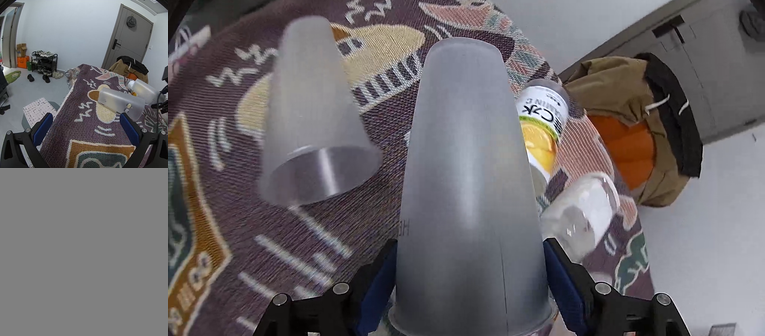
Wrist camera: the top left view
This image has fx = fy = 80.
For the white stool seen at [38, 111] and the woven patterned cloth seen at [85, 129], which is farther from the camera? the white stool
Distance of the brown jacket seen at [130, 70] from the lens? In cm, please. 95.6 centimeters
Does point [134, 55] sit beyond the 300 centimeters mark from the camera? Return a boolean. false
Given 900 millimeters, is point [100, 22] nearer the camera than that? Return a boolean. false
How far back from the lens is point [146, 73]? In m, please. 0.862 meters
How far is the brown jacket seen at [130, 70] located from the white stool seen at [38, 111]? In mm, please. 1151 millimeters
